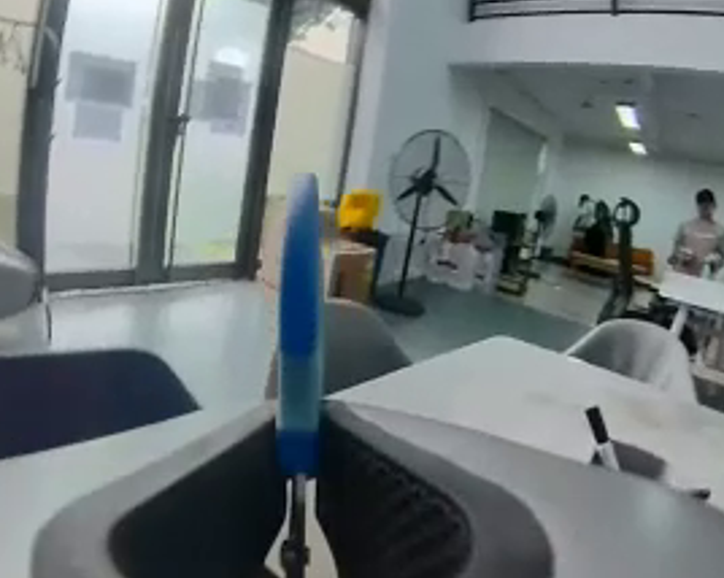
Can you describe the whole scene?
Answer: A robot gripper is above a white table in a large, bright room, with a thin blue object upright between its dark fingers. A marker with a black cap is on the table to the right, and chairs stand around it. Behind are glass doors, cardboard boxes, a tall black fan and a person in the distance on the right.
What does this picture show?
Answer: It shows a gripper's view of a white table in a spacious indoor room with glass doors, chairs and a standing fan.
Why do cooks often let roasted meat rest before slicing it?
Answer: Resting helps the meat keep more of its juices when it is cut.
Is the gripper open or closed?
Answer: Closed on a blue object
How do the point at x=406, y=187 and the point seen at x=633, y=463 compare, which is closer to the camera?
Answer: point seen at x=633, y=463
